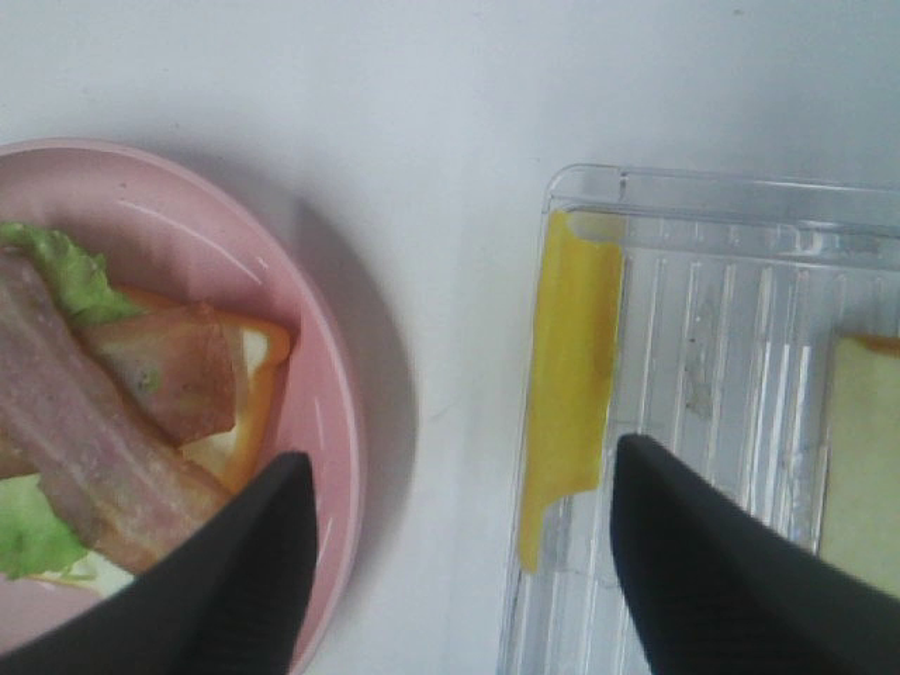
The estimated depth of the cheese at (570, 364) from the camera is 217 mm.
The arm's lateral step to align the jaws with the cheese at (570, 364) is 39 mm right.
